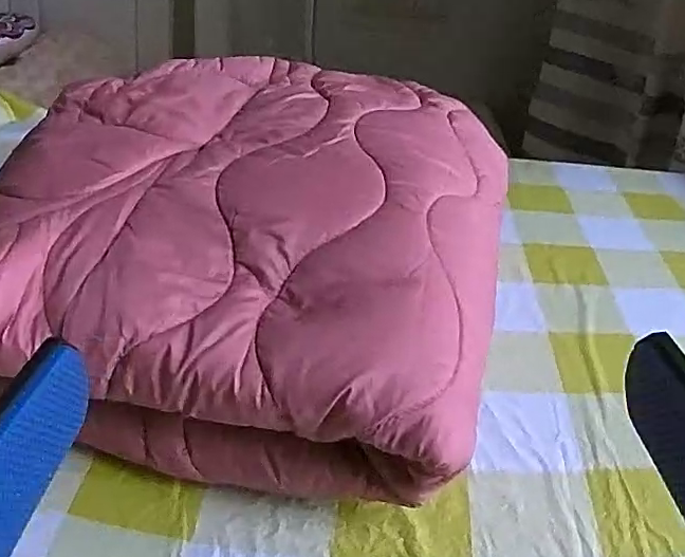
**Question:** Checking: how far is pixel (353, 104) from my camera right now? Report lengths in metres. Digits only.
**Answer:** 0.44

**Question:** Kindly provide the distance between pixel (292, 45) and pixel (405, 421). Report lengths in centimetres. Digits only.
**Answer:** 139

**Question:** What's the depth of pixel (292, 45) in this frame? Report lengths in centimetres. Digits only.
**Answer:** 150

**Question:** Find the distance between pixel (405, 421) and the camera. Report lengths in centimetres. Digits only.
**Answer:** 26

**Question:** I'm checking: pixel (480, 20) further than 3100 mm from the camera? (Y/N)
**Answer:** N

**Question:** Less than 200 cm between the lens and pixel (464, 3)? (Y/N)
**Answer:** Y

